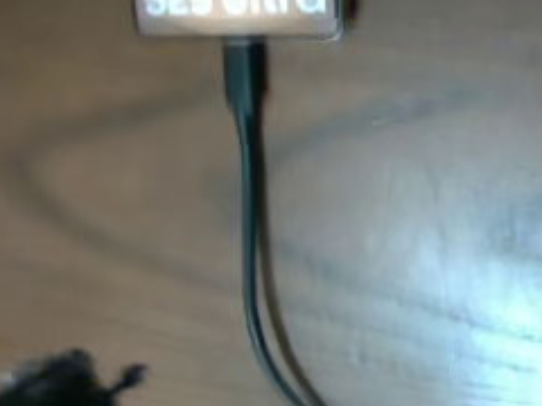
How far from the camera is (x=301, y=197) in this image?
0.257m

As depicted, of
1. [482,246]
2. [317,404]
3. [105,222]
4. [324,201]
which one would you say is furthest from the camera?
[105,222]

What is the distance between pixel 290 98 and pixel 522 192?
8.4cm

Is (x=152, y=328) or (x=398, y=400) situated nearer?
(x=398, y=400)

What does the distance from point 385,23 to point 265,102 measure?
5.1 cm

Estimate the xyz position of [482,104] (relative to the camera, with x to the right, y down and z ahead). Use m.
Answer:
(0.065, -0.030, 0.219)

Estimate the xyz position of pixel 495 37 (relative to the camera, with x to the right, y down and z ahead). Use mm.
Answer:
(67, -50, 211)

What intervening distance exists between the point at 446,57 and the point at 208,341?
142 millimetres

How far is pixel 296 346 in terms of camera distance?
275mm

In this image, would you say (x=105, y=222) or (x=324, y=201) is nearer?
(x=324, y=201)

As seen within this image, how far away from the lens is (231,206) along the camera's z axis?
272 millimetres

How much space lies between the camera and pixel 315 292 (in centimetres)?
26.5

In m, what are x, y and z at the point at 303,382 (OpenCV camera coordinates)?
(0.013, 0.065, 0.278)

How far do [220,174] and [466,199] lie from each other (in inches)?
3.53

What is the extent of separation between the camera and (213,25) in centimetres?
24.0

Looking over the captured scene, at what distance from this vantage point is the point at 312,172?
25.3 cm

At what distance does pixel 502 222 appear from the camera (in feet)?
0.740

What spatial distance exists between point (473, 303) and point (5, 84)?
0.195 meters

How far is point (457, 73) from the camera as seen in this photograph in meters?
0.220

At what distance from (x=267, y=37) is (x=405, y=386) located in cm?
12.9

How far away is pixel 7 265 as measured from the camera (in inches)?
12.95

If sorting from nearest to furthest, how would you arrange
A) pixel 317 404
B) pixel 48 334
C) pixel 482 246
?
pixel 482 246, pixel 317 404, pixel 48 334
